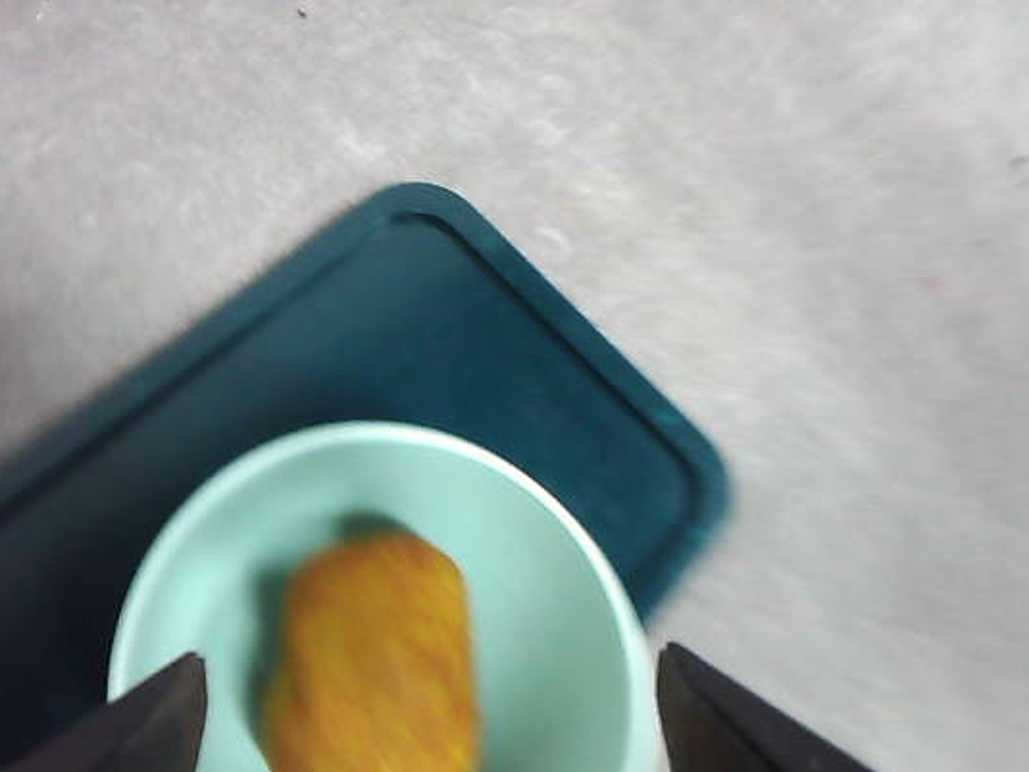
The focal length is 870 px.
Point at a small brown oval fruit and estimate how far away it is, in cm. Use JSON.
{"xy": [372, 726], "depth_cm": 20.3}
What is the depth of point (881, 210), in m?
0.37
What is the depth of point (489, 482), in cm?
23.1
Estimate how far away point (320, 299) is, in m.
0.29
